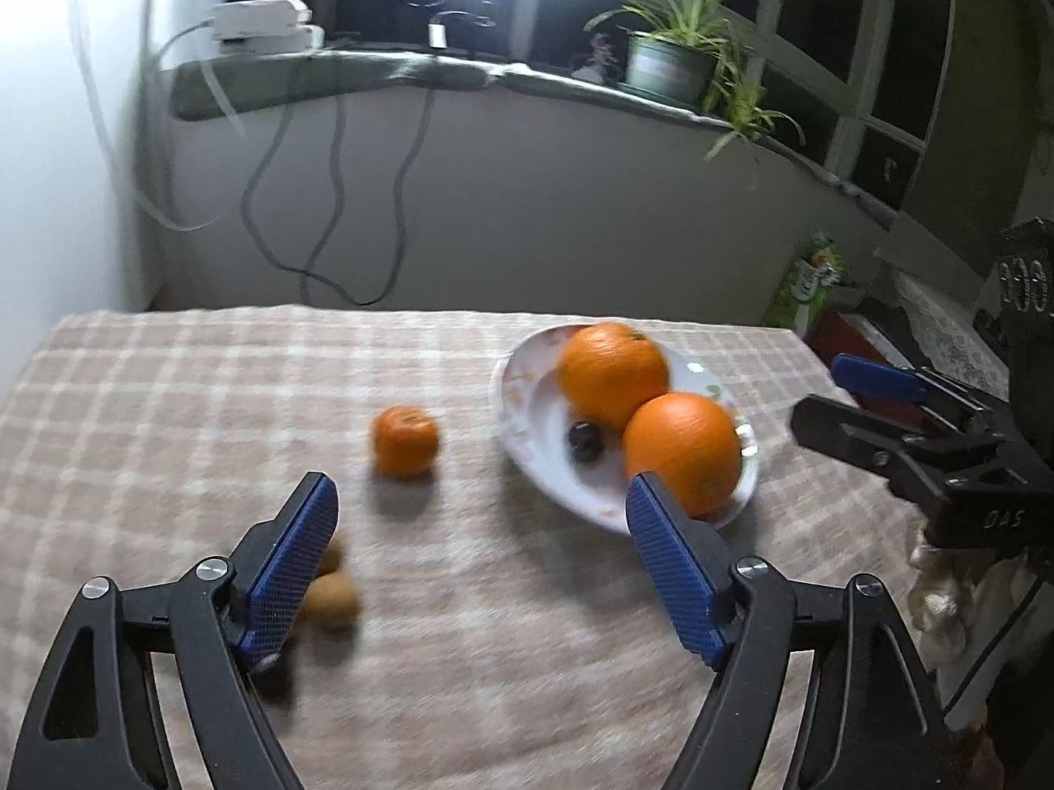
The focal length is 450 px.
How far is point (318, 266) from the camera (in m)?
0.587
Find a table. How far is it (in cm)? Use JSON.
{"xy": [164, 399], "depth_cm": 24.4}
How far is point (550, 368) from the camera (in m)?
0.300
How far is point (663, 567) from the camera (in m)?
0.088
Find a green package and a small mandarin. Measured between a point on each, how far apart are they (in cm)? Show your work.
Green package: at (811, 283), depth ~ 74.6 cm
Small mandarin: at (405, 440), depth ~ 22.4 cm
Offset across the image ~ 76.1 cm
Depth offset = 74.6 - 22.4 = 52.2 cm
Straight-line distance = sqrt(offset across the image**2 + depth offset**2) = sqrt(76.1**2 + 52.2**2) = 92.3 cm
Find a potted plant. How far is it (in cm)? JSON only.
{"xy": [673, 57], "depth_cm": 53.8}
